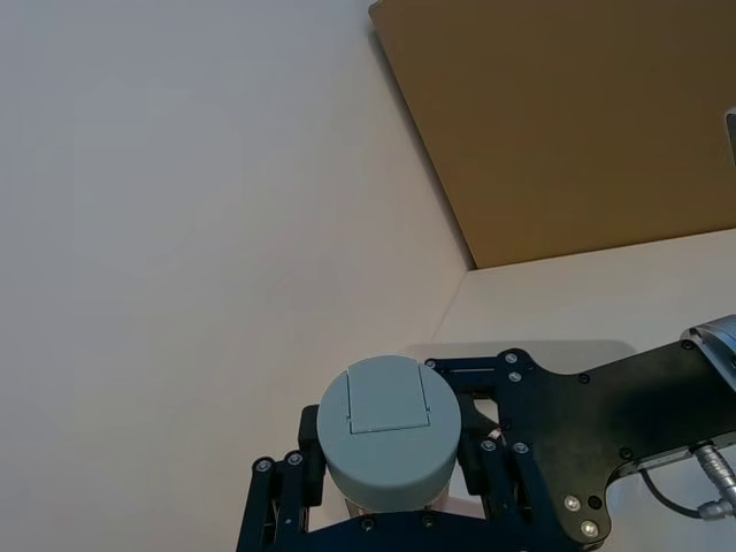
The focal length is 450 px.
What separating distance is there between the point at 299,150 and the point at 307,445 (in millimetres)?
479

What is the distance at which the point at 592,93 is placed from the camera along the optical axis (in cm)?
65.9

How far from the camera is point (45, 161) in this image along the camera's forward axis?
364 millimetres

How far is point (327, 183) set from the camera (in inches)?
24.72

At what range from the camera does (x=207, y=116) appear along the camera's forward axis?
1.592 feet

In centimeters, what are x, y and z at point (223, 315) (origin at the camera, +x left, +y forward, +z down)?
(15.2, 47.3, 4.8)

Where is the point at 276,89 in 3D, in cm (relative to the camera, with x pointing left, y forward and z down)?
(11.7, 56.6, -22.6)

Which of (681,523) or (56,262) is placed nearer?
(56,262)

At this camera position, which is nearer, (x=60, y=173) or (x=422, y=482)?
(x=422, y=482)

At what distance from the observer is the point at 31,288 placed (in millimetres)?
346

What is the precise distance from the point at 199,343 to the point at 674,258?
27.85 inches

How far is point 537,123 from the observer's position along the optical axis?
71.5 centimetres

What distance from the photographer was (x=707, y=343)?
0.677ft

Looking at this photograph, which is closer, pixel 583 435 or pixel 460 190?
pixel 583 435

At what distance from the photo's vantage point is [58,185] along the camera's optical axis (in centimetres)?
36.8

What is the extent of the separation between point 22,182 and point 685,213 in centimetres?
85.0

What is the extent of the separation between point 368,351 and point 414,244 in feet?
0.740

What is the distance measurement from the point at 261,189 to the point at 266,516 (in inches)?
17.03

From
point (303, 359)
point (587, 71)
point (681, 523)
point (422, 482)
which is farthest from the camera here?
point (587, 71)

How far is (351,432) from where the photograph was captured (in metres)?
0.167

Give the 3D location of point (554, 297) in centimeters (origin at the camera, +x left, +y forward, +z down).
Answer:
(-30.9, 75.5, 4.6)

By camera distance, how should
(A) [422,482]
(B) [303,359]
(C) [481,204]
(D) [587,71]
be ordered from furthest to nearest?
(C) [481,204]
(D) [587,71]
(B) [303,359]
(A) [422,482]

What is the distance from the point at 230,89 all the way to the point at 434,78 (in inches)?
14.27
